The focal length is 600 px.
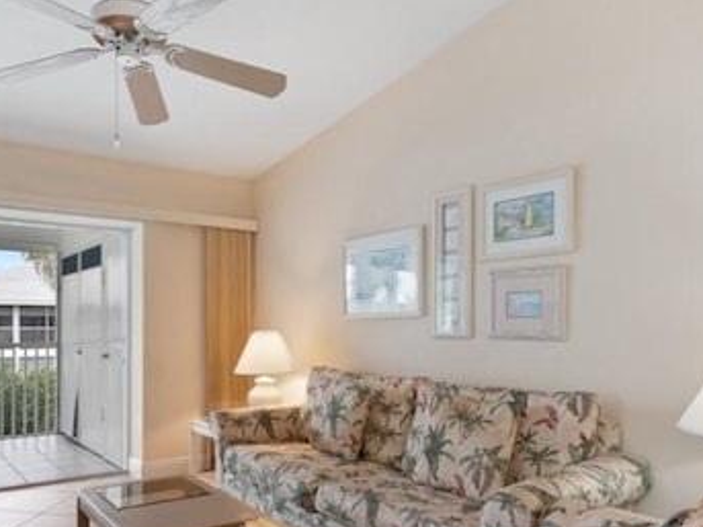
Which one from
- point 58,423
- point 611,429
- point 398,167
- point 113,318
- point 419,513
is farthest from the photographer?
point 58,423

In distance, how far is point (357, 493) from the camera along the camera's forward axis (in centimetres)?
257

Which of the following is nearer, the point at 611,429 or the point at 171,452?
the point at 611,429

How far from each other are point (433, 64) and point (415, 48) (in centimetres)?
15

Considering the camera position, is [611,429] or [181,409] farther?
[181,409]

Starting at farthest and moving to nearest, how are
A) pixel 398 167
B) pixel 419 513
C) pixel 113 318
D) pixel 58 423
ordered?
pixel 58 423, pixel 113 318, pixel 398 167, pixel 419 513

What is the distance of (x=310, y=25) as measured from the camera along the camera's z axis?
311cm

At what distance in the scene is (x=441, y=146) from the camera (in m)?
3.52

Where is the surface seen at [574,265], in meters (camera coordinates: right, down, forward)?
(0.96, 0.03, 2.96)

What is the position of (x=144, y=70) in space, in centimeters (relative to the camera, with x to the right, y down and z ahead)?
(-79, -72, 224)

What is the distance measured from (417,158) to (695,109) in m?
1.35

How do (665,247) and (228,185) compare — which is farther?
(228,185)

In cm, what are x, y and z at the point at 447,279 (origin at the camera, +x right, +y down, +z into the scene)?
(48, 10, 340)

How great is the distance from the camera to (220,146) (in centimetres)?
422

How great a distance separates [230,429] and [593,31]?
103 inches

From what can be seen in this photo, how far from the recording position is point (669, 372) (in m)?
2.66

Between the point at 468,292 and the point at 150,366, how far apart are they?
91.4 inches

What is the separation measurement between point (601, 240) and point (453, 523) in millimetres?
1400

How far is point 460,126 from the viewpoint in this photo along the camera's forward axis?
344cm

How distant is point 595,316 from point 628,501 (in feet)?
2.53

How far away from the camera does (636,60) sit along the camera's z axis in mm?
2834

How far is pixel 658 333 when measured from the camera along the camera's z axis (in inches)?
106

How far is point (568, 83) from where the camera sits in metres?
3.05
